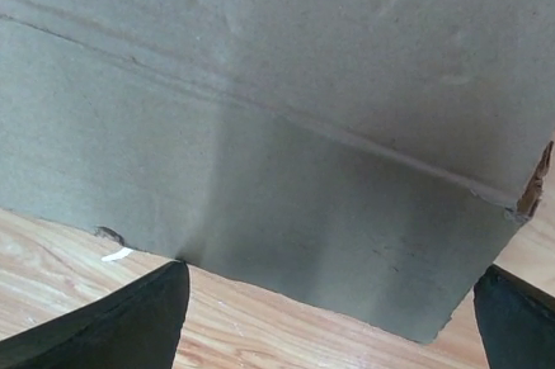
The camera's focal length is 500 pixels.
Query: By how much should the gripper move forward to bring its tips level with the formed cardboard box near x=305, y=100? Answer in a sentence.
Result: The approach depth from the fingertips to the formed cardboard box near x=305, y=100 is about 0.014 m.
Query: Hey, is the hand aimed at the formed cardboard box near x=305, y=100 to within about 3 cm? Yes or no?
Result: no
